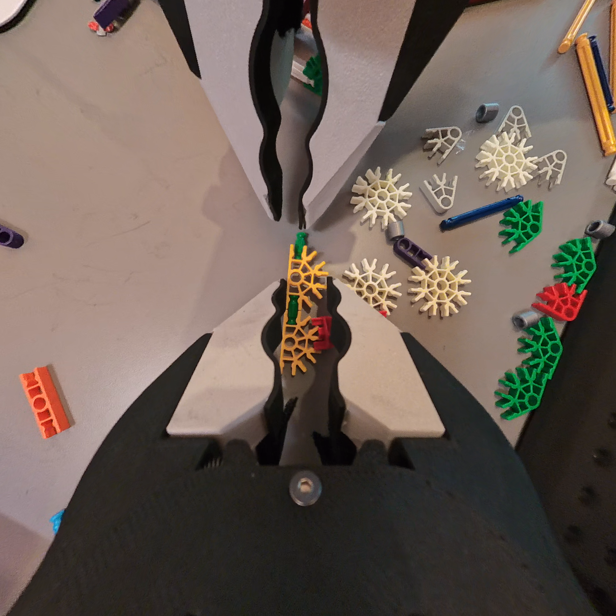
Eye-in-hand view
Could you estimate how far the orange block at pixel x=43, y=401 is from the camera? A rough figure will do. -> Roughly 0.14 m.
How far is pixel x=315, y=167 from me, looking through this camera? A rough figure will do. -> Roughly 0.10 m.
Length of the straight line joining the blue rod at pixel x=479, y=212 and the yellow assembly at pixel x=298, y=310? A rough figure will do. -> Roughly 0.13 m.
In this image, which is closer: the yellow assembly at pixel x=298, y=310 or pixel x=551, y=59? -> The yellow assembly at pixel x=298, y=310.
Quick one: pixel x=195, y=36 nearer the lens than the blue rod at pixel x=479, y=212? -> Yes.
Is distance camera to pixel x=511, y=357 smaller than 0.07 m? -> No.
Distance of pixel x=294, y=347 from the lens? A rough figure will do. -> Roughly 0.15 m.
